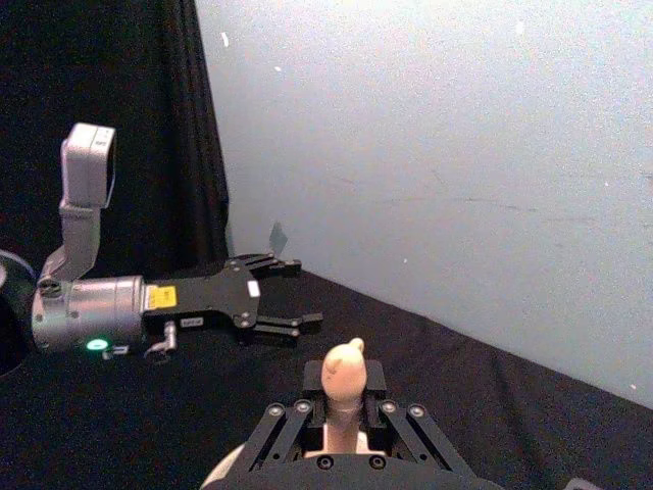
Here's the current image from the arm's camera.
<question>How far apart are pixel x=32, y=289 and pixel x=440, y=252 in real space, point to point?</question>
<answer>Around 0.448 m, point to point.</answer>
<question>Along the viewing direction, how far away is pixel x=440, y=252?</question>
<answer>Roughly 0.541 m.</answer>
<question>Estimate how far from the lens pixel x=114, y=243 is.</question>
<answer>Around 0.919 m.</answer>
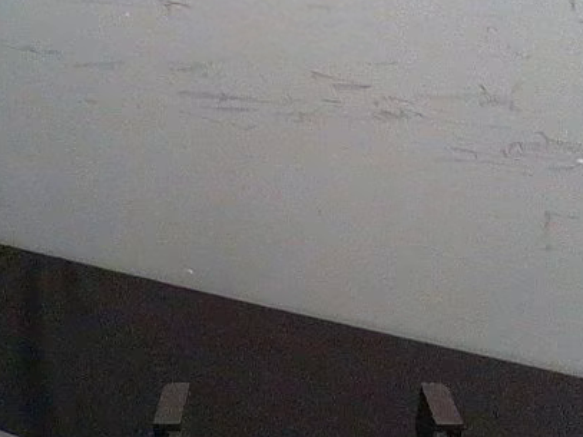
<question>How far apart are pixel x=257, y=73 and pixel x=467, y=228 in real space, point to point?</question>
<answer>Around 0.179 m, point to point.</answer>
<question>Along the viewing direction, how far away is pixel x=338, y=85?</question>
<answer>Roughly 0.376 m.</answer>
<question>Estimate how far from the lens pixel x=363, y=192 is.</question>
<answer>Around 0.400 m.</answer>
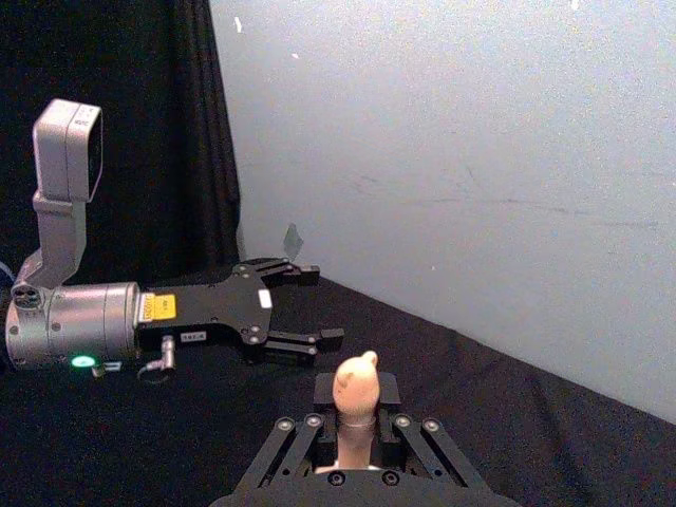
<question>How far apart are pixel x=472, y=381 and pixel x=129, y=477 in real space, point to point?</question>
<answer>Around 0.328 m, point to point.</answer>
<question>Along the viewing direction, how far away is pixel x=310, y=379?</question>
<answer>Roughly 0.454 m.</answer>
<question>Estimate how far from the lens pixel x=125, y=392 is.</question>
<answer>Around 0.438 m.</answer>
